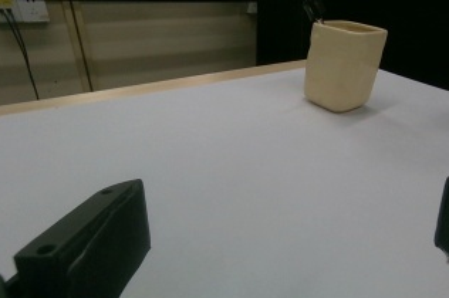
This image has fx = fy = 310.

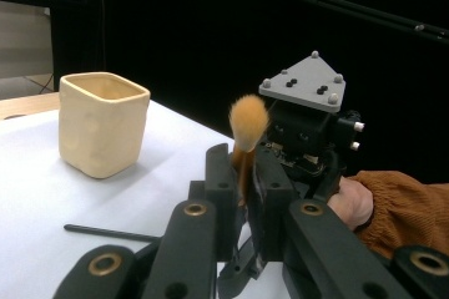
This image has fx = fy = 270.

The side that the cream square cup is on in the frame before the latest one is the right.
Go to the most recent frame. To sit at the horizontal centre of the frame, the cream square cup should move right.
